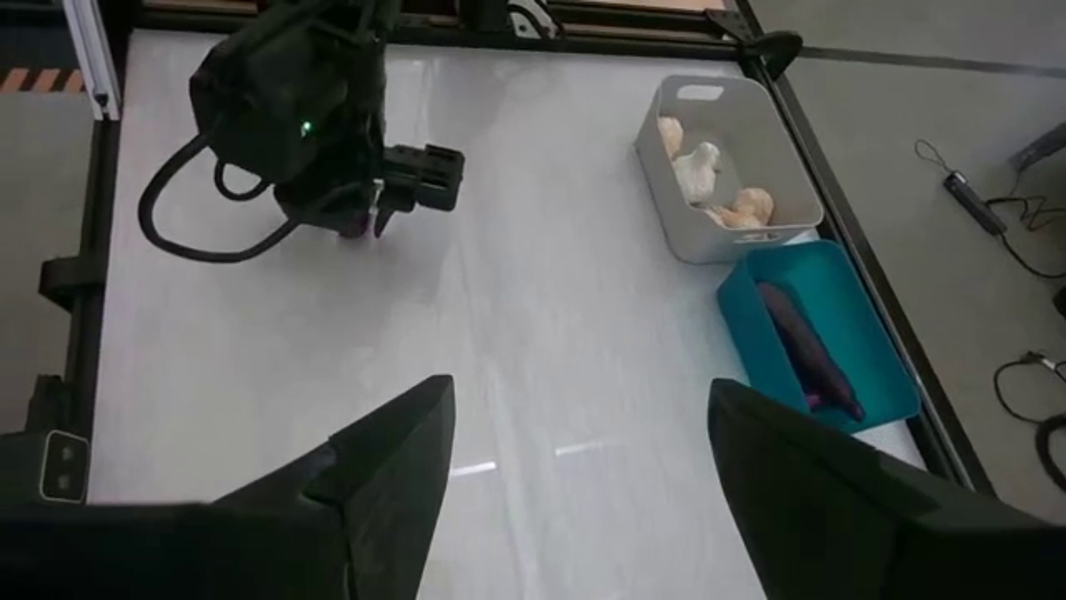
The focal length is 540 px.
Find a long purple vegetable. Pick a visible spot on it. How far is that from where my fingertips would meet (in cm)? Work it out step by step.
Where the fingertips would meet: at (586, 396), depth ≈ 10.9 cm
Long purple vegetable: at (823, 380), depth ≈ 52.5 cm
Ahead = object depth − fingertip depth = 52.5 − 10.9 = 41.6 cm
Right of the fingertips ≈ 27.3 cm
Down from the fingertips ≈ 5.6 cm
Distance = √(ahead² + right² + down²) = √(41.6² + 27.3² + 5.6²) = 50.1 cm
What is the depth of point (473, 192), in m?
0.541
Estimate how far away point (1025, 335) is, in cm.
194.3
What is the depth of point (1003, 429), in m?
1.743
